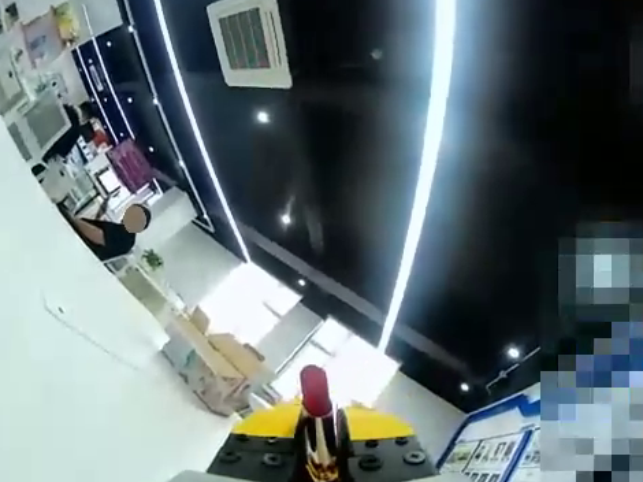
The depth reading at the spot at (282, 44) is 6.0 ft.
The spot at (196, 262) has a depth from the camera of 21.4 ft.
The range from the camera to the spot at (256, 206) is 15.1 ft.
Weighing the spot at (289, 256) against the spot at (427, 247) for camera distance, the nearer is the spot at (427, 247).
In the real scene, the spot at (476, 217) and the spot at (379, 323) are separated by 9.1 ft, point to point.
